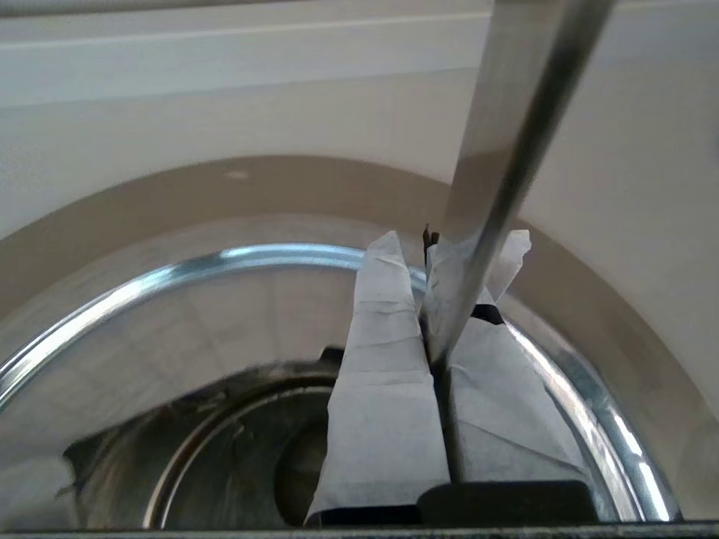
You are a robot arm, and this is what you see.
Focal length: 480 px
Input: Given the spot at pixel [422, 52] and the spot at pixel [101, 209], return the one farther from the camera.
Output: spot at pixel [422, 52]
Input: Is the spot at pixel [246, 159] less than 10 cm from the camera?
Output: nope
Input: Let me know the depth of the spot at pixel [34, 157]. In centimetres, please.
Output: 19.0
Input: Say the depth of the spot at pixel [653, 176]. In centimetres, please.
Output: 20.2
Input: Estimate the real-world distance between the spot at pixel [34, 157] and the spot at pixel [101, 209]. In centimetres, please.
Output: 3.9
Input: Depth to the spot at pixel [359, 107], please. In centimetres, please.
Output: 20.7
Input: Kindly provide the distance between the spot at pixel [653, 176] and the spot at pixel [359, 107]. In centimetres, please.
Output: 13.0
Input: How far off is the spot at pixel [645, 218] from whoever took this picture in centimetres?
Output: 19.4
